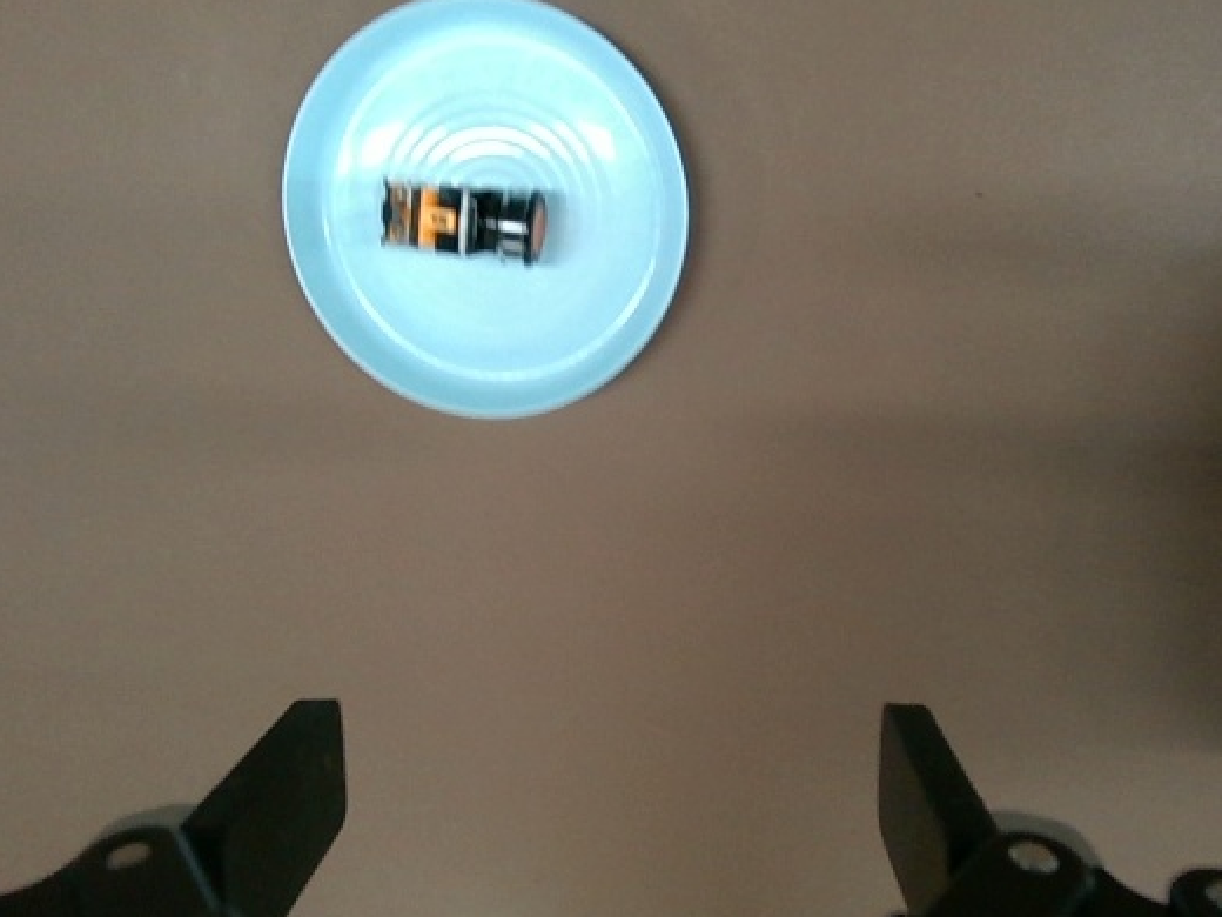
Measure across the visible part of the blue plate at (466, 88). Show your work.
True span ≈ 18.3 cm
Edges: (285, 204), (687, 204)
Apparent span = 687 - 285 = 402 px
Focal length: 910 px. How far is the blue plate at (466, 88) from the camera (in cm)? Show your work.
Depth = focal length · true span / apparent span = 910 · 18.3 / 402 = 41.4 cm
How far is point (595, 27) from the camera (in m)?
0.400
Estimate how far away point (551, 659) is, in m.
0.476
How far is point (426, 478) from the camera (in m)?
0.458
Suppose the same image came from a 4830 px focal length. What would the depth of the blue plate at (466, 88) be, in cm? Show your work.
Depth = focal length · true span / apparent span = 4830 · 18.3 / 402 = 219.9 cm
